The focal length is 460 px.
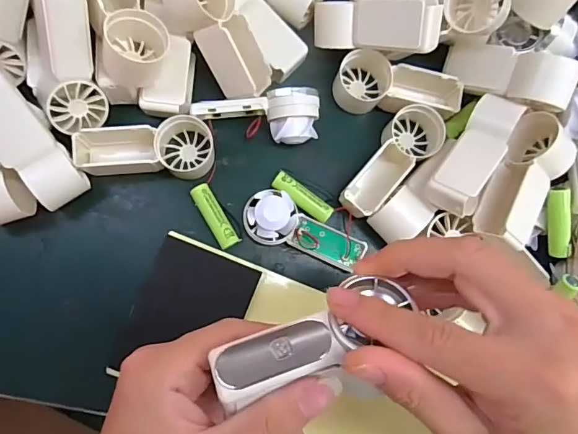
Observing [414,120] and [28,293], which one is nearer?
[28,293]

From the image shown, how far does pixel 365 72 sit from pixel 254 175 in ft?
0.40

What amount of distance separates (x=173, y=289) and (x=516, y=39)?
32.9 centimetres

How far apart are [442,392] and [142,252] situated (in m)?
0.23

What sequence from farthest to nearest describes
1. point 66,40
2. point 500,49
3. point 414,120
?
point 414,120
point 500,49
point 66,40

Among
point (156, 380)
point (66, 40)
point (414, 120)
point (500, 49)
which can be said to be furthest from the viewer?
point (414, 120)

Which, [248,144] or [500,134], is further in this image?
[248,144]

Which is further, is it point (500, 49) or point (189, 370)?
point (500, 49)

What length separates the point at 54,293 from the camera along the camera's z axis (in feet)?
1.08

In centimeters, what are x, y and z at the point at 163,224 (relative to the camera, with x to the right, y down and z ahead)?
(-9.3, 0.5, 33.9)

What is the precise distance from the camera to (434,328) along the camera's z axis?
178 mm

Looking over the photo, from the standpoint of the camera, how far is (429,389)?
18.5cm

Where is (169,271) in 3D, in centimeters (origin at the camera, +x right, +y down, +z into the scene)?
(-8.8, 4.0, 33.6)

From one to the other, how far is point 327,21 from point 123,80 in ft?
0.50

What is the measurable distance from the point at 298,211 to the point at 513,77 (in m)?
0.18

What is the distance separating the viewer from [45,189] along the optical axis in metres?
0.30

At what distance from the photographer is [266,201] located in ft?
1.04

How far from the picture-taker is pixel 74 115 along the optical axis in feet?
1.03

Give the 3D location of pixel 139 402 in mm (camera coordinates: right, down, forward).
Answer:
(-65, 80, 198)

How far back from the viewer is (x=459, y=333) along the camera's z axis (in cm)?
17.5

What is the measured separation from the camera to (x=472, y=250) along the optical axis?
0.609 feet

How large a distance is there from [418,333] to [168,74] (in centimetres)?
25.0

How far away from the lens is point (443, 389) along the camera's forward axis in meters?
0.19
